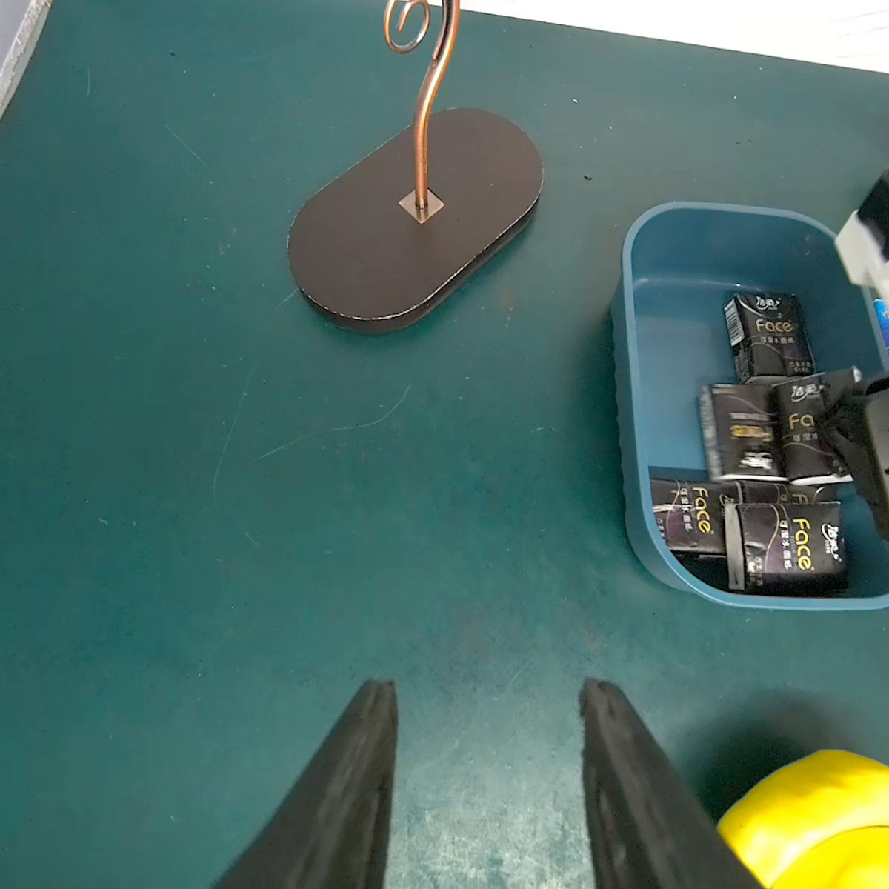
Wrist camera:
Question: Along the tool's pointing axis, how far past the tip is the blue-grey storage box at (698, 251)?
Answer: Still 12.4 in.

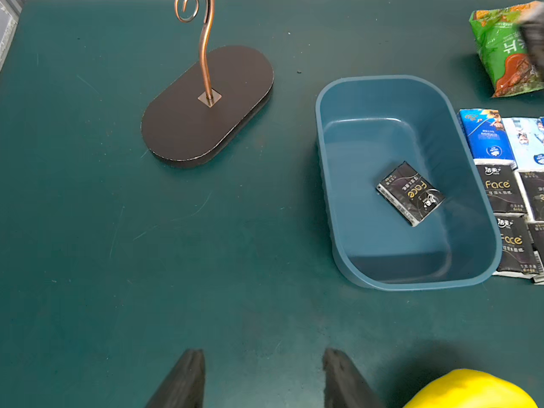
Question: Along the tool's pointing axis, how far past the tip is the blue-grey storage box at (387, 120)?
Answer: Still 13.5 in.

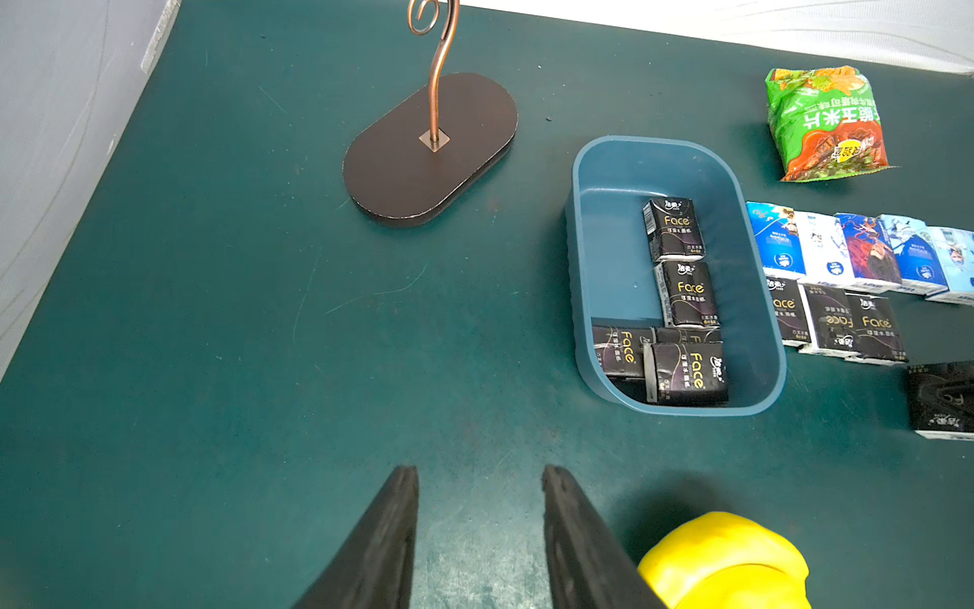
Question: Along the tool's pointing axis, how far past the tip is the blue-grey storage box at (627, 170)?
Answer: Still 12.4 in.

